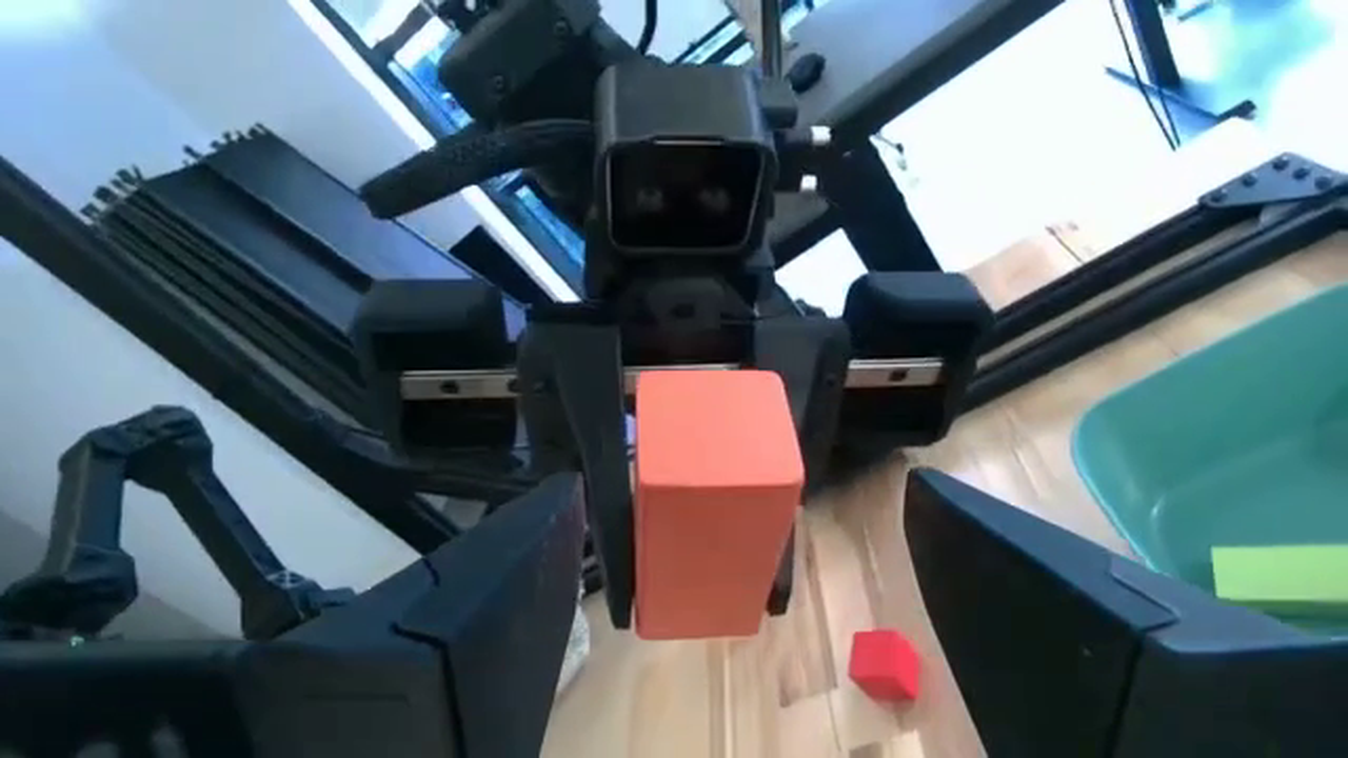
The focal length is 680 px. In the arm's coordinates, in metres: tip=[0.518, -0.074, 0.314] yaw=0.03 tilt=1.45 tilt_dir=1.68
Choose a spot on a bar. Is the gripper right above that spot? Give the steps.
Bar: at (712, 495)
Where the gripper would land: below the picture
Offset right in the picture ≈ -0.012 m
Offset up in the picture ≈ 0.016 m
Picture right, in the arm's axes = (cos(yaw), sin(yaw)) = (cos(0.03), sin(0.03)) = (1.000, 0.030)
Picture up, in the arm's axes = (-sin(yaw), cos(yaw)) = (-0.030, 1.000)
Move = offset right · picture right + offset up · picture up = -0.012 · (1.000, 0.030) + 0.016 · (-0.030, 1.000) = (-0.012, 0.016) m
New position = tip + move = (0.518, -0.074) + (-0.012, 0.016) = (0.506, -0.058) m
Distance to move = √((-0.012)² + 0.016²) = 0.02000 m
Lined up (within 0.02 m)? 0.02000 ≥ 0.02, so no
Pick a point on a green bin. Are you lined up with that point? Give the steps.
Green bin: at (1180, 455)
Where the gripper would land: below the picture
Offset right in the picture ≈ 0.134 m
Offset up in the picture ≈ 0.225 m
Picture right, in the arm's axes = (cos(yaw), sin(yaw)) = (cos(0.03), sin(0.03)) = (1.000, 0.030)
Picture up, in the arm's axes = (-sin(yaw), cos(yaw)) = (-0.030, 1.000)
Move = offset right · picture right + offset up · picture up = 0.134 · (1.000, 0.030) + 0.225 · (-0.030, 1.000) = (0.127, 0.229) m
New position = tip + move = (0.518, -0.074) + (0.127, 0.229) = (0.645, 0.155) m
Distance to move = √(0.127² + 0.229²) = 0.262 m
Lined up (within 0.02 m)? 0.262 ≥ 0.02, so no
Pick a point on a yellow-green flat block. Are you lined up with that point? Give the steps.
Yellow-green flat block: at (1281, 569)
Where the gripper would land: below the picture
Offset right in the picture ≈ 0.128 m
Offset up in the picture ≈ 0.147 m
Picture right, in the arm's axes = (cos(yaw), sin(yaw)) = (cos(0.03), sin(0.03)) = (1.000, 0.030)
Picture up, in the arm's axes = (-sin(yaw), cos(yaw)) = (-0.030, 1.000)
Move = offset right · picture right + offset up · picture up = 0.128 · (1.000, 0.030) + 0.147 · (-0.030, 1.000) = (0.124, 0.151) m
New position = tip + move = (0.518, -0.074) + (0.124, 0.151) = (0.642, 0.077) m
Distance to move = √(0.124² + 0.151²) = 0.195 m
Lined up (within 0.02 m)? 0.195 ≥ 0.02, so no
